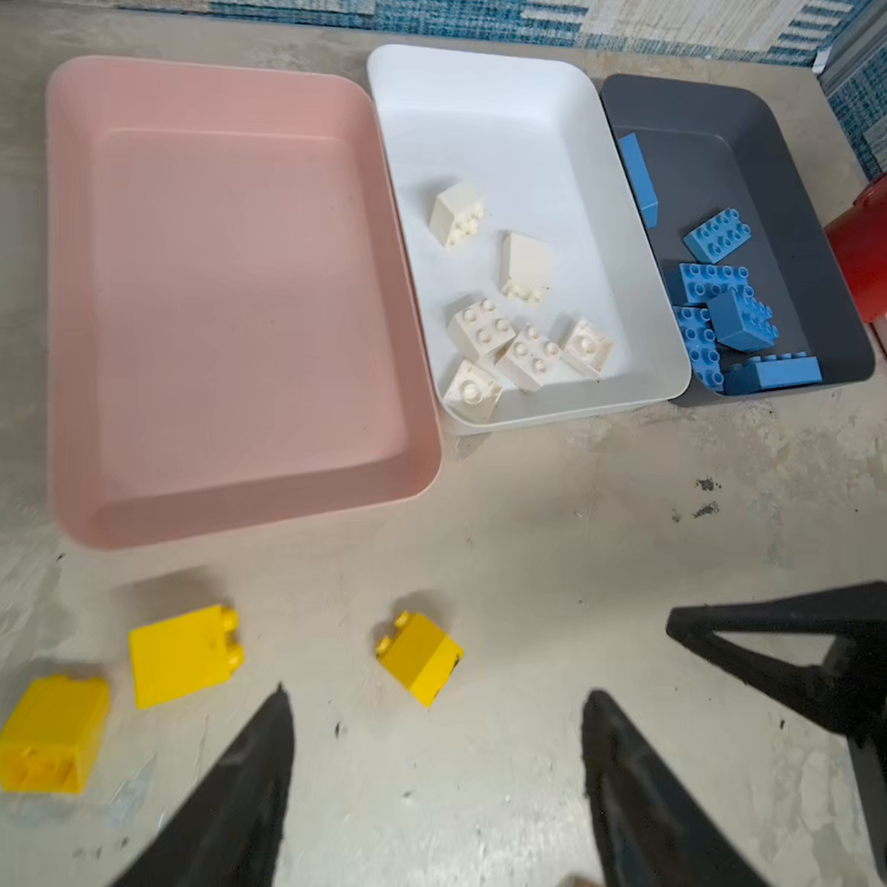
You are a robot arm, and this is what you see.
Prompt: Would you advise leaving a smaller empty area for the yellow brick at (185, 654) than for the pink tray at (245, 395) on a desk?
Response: yes

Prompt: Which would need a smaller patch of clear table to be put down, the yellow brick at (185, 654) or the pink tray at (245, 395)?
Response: the yellow brick

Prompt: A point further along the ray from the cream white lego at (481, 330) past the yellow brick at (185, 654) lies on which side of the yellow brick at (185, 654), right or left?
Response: left

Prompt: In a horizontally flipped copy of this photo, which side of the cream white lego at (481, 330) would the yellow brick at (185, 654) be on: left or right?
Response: right

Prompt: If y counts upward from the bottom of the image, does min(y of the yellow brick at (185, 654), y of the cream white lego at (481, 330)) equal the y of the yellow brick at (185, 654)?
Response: yes

